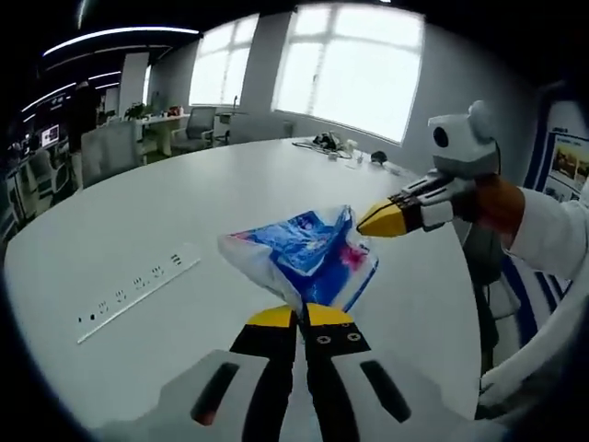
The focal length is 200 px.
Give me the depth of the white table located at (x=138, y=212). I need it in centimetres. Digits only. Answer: 35.0
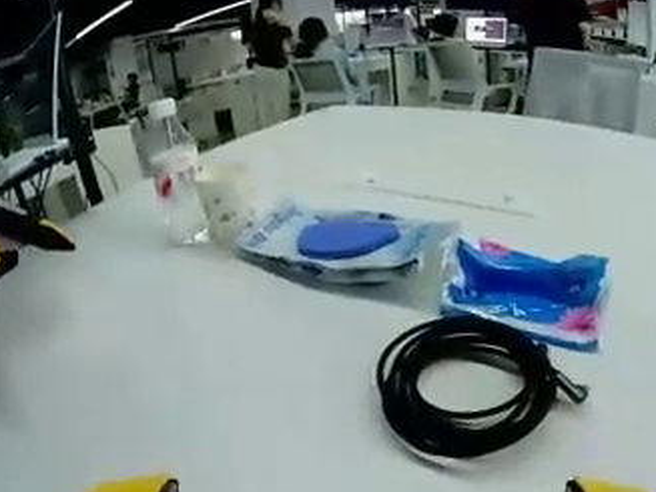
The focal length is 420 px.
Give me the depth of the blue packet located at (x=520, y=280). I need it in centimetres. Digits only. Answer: 31.4
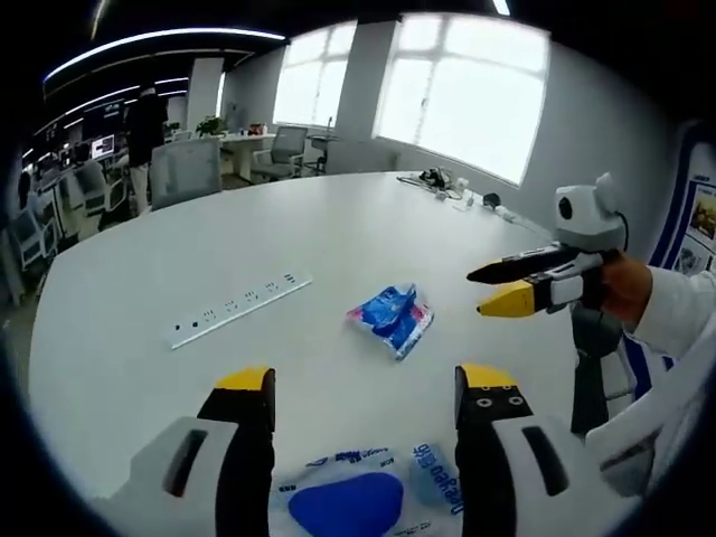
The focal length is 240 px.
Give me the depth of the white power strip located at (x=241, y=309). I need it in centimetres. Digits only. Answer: 34.2
